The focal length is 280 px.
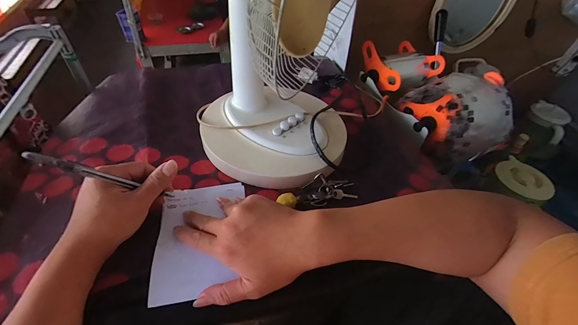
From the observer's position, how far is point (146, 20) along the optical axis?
2081 millimetres

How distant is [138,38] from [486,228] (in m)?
2.009

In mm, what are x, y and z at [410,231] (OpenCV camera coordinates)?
(128, 72, 291)

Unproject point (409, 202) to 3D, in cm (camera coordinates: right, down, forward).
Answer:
(13.8, 4.6, 31.8)

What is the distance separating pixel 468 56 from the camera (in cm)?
95.4

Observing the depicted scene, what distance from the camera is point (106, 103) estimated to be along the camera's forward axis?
530 mm

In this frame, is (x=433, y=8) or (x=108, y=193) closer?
(x=108, y=193)

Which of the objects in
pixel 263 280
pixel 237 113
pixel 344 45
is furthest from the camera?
pixel 344 45

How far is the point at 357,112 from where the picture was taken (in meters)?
0.511

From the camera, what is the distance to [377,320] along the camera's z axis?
3.800 feet

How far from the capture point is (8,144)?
507 mm

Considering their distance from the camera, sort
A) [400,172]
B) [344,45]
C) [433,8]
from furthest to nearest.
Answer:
[433,8] → [344,45] → [400,172]

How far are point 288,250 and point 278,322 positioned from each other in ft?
3.765

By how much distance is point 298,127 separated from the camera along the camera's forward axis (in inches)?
17.77

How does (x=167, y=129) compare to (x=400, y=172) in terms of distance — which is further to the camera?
(x=167, y=129)

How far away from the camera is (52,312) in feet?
0.812

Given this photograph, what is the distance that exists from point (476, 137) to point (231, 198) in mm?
469

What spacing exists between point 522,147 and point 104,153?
4.409ft

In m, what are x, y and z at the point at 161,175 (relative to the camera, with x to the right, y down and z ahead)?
(-0.150, 0.016, 0.326)

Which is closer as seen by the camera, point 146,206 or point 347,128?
point 146,206

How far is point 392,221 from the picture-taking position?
0.295 metres

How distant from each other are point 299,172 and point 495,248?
243 mm

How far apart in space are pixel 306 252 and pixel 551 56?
4.311 feet
